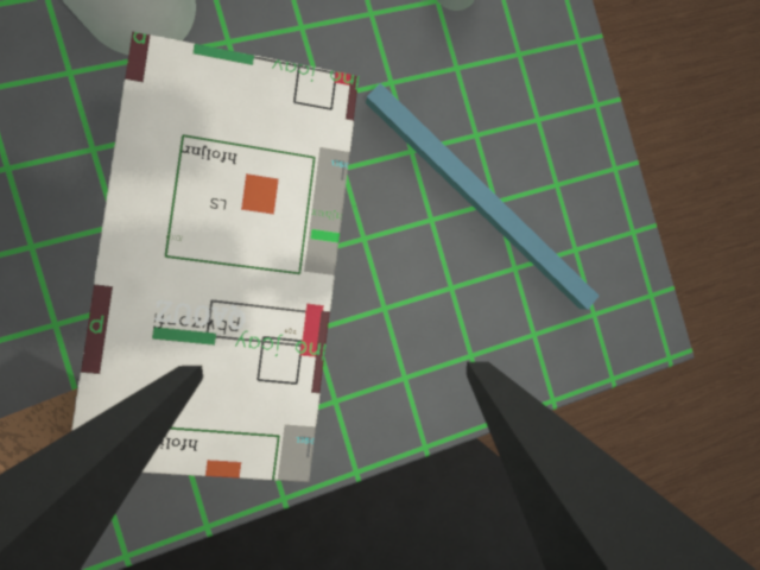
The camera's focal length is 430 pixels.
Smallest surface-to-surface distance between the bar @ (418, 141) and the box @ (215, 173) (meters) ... 0.029 m
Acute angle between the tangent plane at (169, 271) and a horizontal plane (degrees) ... 0 deg
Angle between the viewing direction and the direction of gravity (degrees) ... 10 deg
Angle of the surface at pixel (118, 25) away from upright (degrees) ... 2 deg
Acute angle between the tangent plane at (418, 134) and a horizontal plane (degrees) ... 1 deg
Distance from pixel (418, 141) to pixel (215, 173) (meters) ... 0.164 m
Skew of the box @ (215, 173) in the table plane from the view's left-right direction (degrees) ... 83 deg
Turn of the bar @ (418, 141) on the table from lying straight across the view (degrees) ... 42 deg
